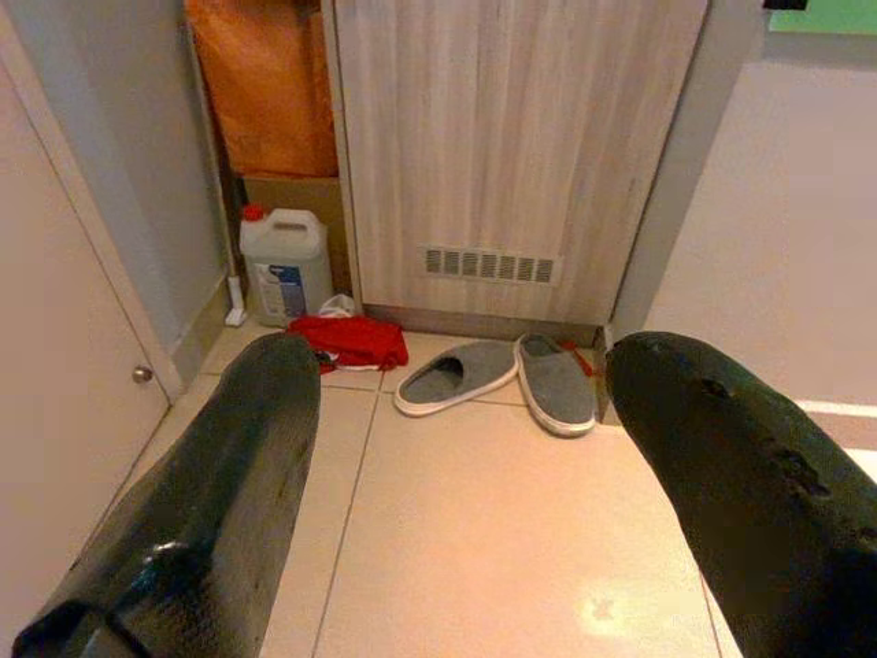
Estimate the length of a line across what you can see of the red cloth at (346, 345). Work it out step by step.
Actual size ~ 9.4 cm
Edges: (345, 364), (349, 318)
Apparent size = sqrt((349 - 345)**2 + (364 - 318)**2) = 46 px
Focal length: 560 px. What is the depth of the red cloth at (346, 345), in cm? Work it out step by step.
Distance from the camera = focal length * actual size / apparent size = 560 * 9.4 / 46 = 114.4 cm
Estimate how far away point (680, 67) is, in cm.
74.4
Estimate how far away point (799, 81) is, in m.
0.61
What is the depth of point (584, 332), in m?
1.08
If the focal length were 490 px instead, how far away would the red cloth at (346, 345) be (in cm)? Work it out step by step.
Distance from the camera = focal length * actual size / apparent size = 490 * 9.4 / 46 = 100.1 cm
